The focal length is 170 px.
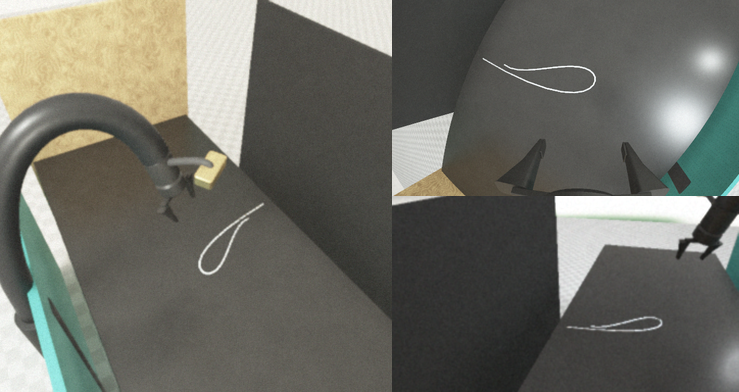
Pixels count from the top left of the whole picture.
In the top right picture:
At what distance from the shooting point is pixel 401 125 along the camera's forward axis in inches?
22.89

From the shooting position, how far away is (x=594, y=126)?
1.273 ft

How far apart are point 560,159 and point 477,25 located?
74.6cm

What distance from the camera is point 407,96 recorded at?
1.855ft

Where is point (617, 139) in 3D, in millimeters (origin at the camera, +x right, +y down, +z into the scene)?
(120, 98, 380)

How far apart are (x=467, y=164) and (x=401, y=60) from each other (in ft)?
1.58

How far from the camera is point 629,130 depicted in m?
0.37

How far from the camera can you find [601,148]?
1.289ft

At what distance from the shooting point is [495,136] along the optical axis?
1.517 ft

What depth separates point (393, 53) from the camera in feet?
1.31

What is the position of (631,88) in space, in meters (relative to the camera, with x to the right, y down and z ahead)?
(0.144, -0.020, 0.355)

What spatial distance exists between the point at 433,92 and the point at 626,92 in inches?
35.86

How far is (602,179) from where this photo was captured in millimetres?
405

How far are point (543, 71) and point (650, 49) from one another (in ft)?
0.82

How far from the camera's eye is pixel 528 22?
0.39 m

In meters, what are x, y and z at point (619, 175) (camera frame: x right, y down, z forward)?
(0.134, 0.204, 0.393)

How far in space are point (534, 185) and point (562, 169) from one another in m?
0.12

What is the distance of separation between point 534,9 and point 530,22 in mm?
35
